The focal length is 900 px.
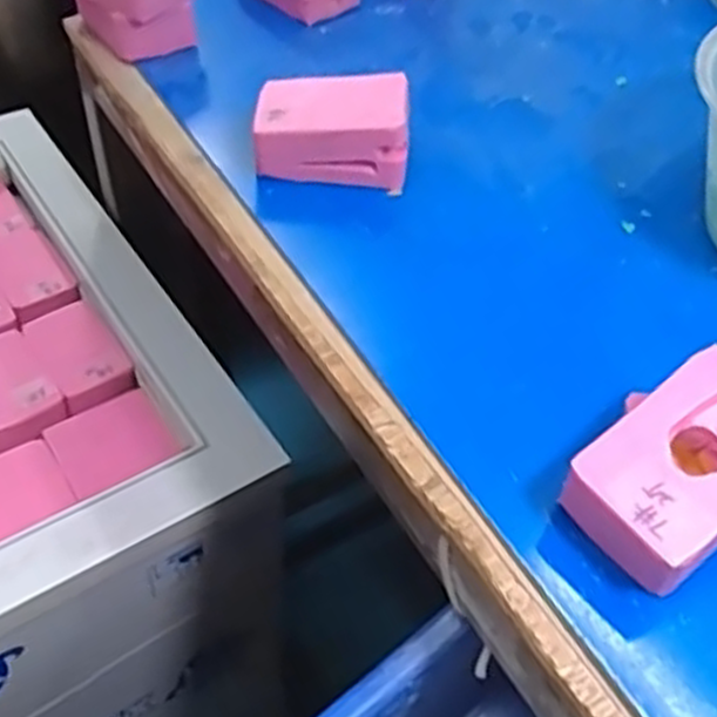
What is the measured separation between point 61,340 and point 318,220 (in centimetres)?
23.6

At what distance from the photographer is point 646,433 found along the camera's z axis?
29.0 cm

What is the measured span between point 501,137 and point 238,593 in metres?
0.326

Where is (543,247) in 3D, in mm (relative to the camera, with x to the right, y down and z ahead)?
(85, -52, 407)

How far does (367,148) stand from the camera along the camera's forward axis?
1.328 feet

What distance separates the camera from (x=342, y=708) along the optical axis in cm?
34.1

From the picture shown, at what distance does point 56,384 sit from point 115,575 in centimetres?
13.5

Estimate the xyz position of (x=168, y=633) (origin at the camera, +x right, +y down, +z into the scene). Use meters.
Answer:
(-0.114, 0.163, 0.557)

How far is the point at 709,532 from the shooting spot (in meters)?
0.272

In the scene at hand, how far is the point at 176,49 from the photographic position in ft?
1.616

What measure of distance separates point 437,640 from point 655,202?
0.750ft

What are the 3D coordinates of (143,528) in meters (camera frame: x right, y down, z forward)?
(-0.110, 0.086, 0.473)

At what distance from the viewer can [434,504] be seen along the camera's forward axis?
31.4 centimetres

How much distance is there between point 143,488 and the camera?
494 millimetres

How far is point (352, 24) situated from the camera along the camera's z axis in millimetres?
533

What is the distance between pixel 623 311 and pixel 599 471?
0.117 meters

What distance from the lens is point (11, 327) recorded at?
1.910 ft

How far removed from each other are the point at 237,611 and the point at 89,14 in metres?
0.377
